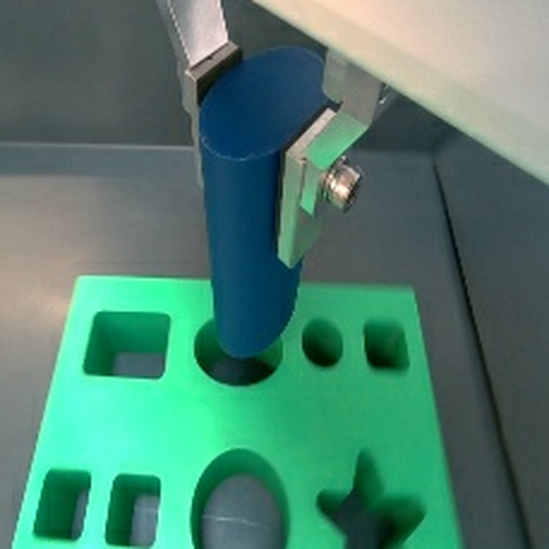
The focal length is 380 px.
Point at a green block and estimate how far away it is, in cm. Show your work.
Position in the image: (346, 403)
Edges: (41, 432), (437, 432)
Apparent size = 437 - 41 = 396 px
True size ~ 22.6 cm
Depth = focal length * true size / apparent size = 380 * 22.6 / 396 = 21.7 cm
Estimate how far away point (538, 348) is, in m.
0.242
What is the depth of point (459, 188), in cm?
32.8
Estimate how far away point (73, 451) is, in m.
0.210
